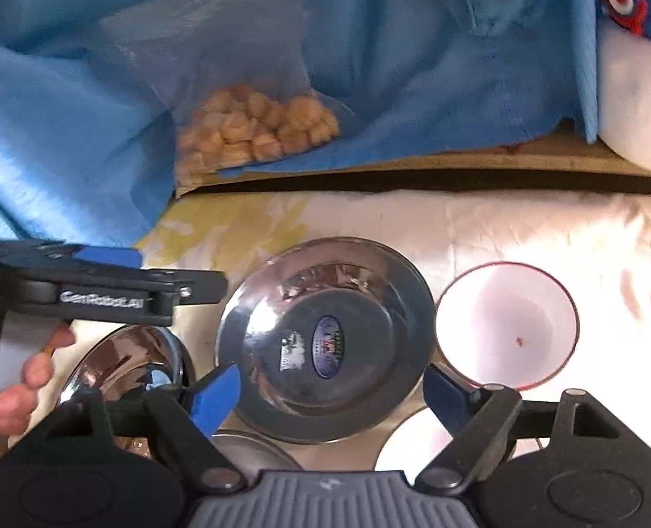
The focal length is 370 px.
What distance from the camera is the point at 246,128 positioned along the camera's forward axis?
0.323 meters

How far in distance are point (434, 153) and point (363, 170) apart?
0.059 meters

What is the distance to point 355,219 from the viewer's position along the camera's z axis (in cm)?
29.4

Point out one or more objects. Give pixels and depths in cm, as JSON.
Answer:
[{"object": "white red-rimmed bowl", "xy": [505, 326], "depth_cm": 22.2}, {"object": "blue oval sticker", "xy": [327, 337], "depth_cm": 26.7}]

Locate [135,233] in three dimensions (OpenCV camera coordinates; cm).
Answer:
(-21.4, -3.6, 38.5)

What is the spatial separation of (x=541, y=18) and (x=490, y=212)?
0.522 ft

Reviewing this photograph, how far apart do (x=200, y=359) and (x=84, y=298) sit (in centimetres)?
16.2

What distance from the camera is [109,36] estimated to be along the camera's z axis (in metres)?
0.292

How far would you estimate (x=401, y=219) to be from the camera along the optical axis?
27.9 centimetres

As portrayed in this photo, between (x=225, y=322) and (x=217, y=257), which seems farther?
(x=217, y=257)

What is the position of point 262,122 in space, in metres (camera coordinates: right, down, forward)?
(-0.058, -0.130, 0.325)

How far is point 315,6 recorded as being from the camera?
27.1cm

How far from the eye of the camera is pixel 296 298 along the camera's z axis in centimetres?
29.1

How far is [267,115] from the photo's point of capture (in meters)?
0.323

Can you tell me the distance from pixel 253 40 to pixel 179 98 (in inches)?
3.93

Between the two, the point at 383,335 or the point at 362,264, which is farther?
the point at 362,264

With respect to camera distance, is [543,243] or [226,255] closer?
[543,243]

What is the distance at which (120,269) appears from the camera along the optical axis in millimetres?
151
